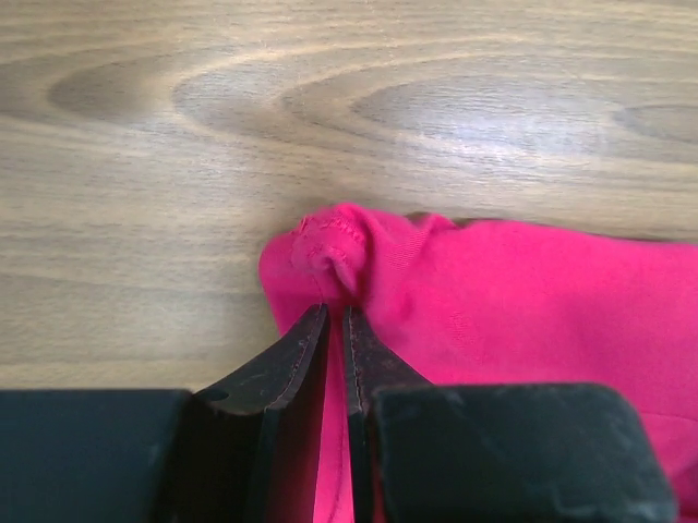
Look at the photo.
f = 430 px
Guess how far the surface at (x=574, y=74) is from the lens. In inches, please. Approx. 5.8 inches
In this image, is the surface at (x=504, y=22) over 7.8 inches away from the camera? No
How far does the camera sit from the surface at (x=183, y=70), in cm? Approx. 13.0 centimeters
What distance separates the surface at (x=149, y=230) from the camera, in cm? Approx. 14.1 centimeters
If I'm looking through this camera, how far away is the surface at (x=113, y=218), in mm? Approx. 139 millimeters
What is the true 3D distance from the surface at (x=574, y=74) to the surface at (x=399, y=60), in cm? Approx. 6.2 centimeters
